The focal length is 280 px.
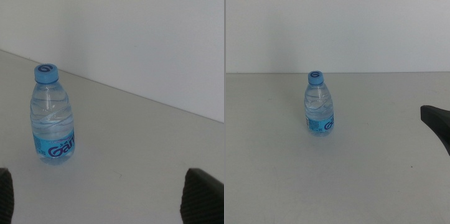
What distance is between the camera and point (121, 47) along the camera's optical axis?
1.836 ft

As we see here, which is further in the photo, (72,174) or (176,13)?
(176,13)

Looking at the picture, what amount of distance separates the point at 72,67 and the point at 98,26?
133mm

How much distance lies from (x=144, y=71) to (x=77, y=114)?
0.158 meters

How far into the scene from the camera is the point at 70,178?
0.439 m

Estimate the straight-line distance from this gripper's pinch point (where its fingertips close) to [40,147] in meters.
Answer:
0.317

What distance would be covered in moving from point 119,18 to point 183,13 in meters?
0.115

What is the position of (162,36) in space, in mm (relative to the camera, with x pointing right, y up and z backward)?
(89, 133, -509)

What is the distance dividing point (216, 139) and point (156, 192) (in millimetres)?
167

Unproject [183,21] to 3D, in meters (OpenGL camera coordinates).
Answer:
(0.116, 0.149, -0.479)

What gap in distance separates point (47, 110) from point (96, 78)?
0.272 m

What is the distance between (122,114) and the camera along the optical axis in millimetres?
567

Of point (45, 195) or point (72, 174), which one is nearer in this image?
point (45, 195)

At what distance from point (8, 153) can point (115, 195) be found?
196 millimetres

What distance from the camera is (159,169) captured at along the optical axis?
0.461m

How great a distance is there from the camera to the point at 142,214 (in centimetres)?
39.7

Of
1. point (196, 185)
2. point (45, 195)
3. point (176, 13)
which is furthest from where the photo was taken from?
point (176, 13)

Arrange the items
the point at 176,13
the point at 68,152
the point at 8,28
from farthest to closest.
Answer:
the point at 8,28 → the point at 176,13 → the point at 68,152

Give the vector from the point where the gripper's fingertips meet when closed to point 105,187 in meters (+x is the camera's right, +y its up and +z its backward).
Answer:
(-0.005, -0.083, -0.309)

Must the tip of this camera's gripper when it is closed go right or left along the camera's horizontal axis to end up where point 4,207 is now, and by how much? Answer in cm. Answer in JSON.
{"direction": "left", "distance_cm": 3.5}

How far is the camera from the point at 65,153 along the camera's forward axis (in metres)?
0.435

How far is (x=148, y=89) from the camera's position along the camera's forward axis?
58.8 centimetres

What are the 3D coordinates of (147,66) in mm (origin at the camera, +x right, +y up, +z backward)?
(68, 89, -558)

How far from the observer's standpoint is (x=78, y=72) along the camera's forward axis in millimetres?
651

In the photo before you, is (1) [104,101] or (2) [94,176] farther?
(1) [104,101]

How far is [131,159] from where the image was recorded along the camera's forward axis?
47.5 centimetres

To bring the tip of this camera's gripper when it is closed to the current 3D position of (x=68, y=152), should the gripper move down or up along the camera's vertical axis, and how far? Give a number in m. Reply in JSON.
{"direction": "down", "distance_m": 0.032}
